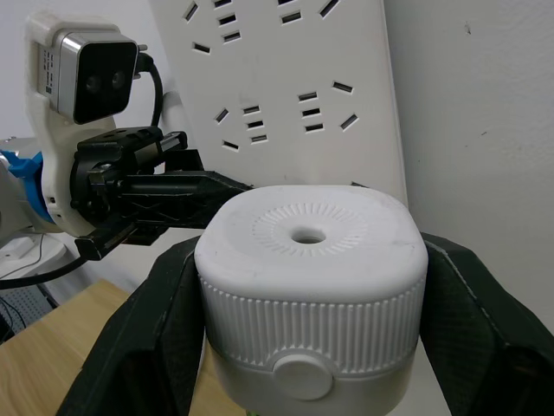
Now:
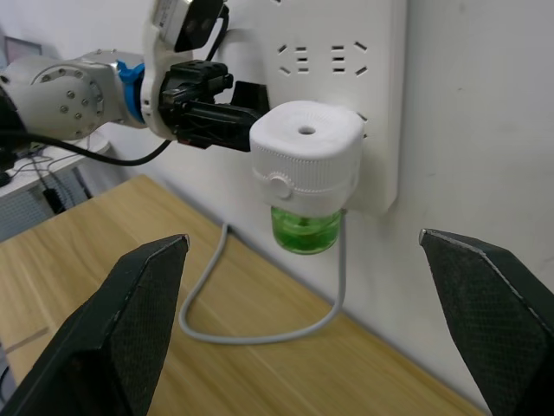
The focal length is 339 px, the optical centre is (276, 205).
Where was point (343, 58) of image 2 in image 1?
[318, 109]
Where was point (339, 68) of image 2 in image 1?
[315, 125]
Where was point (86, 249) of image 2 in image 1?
[26, 392]
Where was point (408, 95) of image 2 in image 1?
[414, 147]
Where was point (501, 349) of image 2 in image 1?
on the gripper
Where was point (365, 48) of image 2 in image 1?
[350, 88]
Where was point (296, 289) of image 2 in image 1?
hidden
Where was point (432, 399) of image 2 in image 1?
out of view
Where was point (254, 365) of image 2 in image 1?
out of view
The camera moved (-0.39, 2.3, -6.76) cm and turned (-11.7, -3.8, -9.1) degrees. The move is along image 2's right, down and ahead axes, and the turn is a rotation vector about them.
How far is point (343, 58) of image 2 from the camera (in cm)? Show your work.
Match in image 1: (318, 109)
Lens distortion: small
Without the rotation = (318, 109) rotated by (11.7, 3.8, 9.1) degrees = (368, 38)
Parallax in x = 368 − 343 = 25 px
Pixels from centre = 368 − 276 = 92 px
Depth = (focal length × move right − pixels from centre × move ahead) / parallax = (339 × (-0.39) − 92 × (-6.76)) / 25 = (-132.21 − (-621.92)) / 25 = 489.71 / 25 = 19.6 cm
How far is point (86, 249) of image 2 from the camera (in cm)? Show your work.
Match in image 1: (26, 392)
Lens distortion: small
Without the rotation = (26, 392) rotated by (11.7, 3.8, 9.1) degrees = (57, 270)
Parallax in x = 57 − 86 = -29 px
Pixels from centre = 57 − 276 = -219 px
Depth = (focal length × move right − pixels from centre × move ahead) / parallax = (339 × (-0.39) − (-219) × (-6.76)) / (-29) = (-132.21 − 1480.44) / (-29) = -1612.65 / (-29) = 55.6 cm
